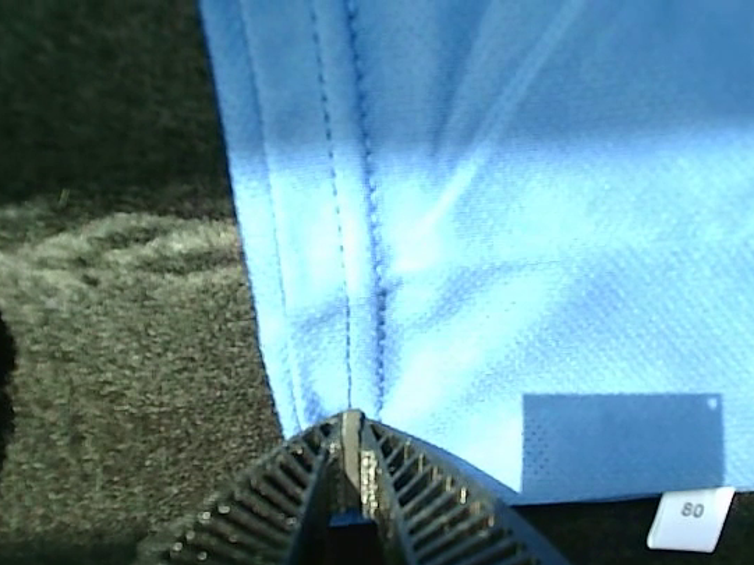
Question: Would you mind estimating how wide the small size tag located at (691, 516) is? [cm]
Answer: 1.6 centimetres, roughly.

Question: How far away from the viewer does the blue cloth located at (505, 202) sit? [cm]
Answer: I'd say 12.5 centimetres.

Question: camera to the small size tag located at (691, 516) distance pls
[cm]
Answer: Its depth is about 14.3 centimetres.

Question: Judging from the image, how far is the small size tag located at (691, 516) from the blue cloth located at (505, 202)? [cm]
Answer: Close to 8.2 centimetres.

